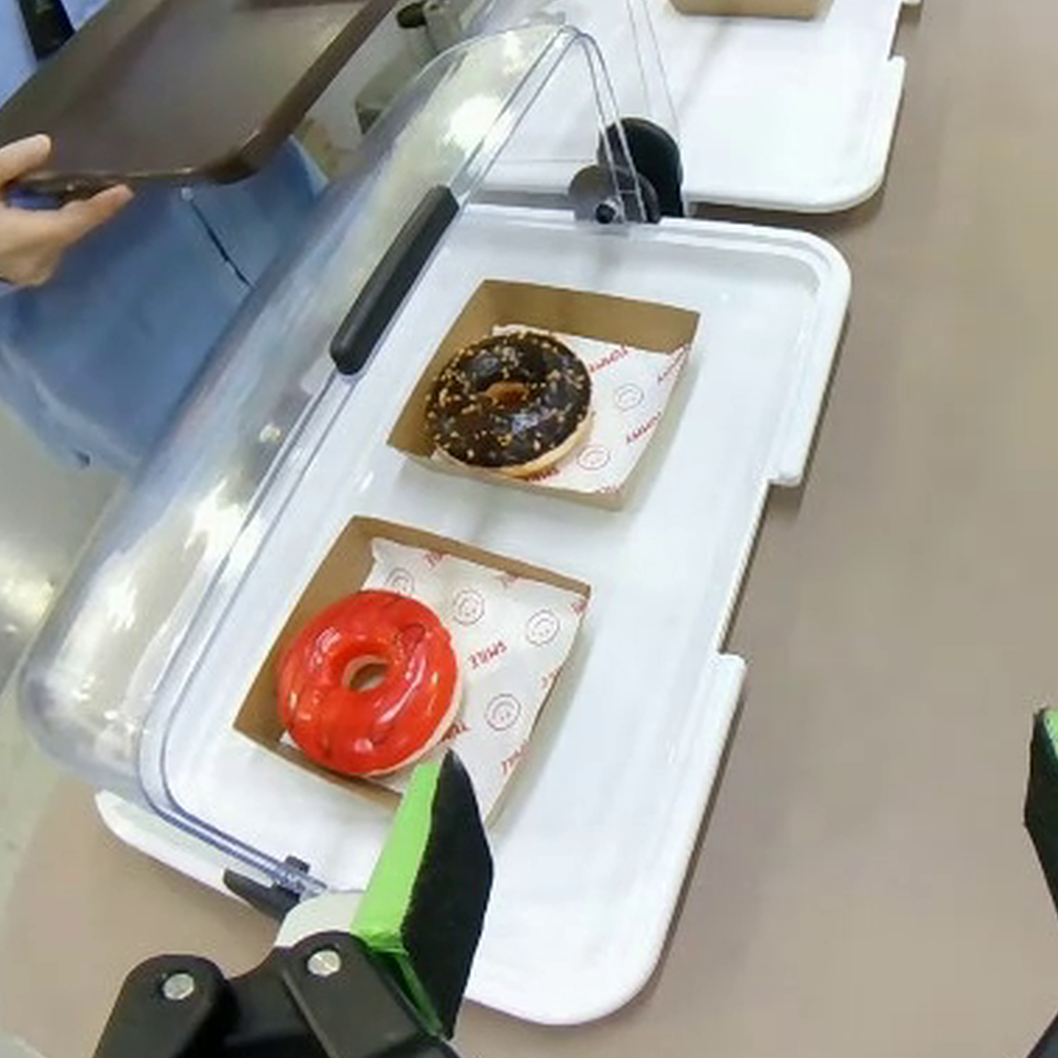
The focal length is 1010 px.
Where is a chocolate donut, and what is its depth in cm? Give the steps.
Position in the image: (510, 398)
Endpoints: (426, 403), (589, 403)
Apparent size = 589 - 426 = 163 px
Actual size: about 9.1 cm
Distance = focal length * actual size / apparent size = 1010 * 9.1 / 163 = 56.4 cm
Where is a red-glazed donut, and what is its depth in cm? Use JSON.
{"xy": [373, 729], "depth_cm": 44.0}
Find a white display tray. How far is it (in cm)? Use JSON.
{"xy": [597, 824], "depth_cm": 43.2}
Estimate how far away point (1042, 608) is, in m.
0.47
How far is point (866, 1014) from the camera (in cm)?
37.4
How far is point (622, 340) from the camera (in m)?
0.59
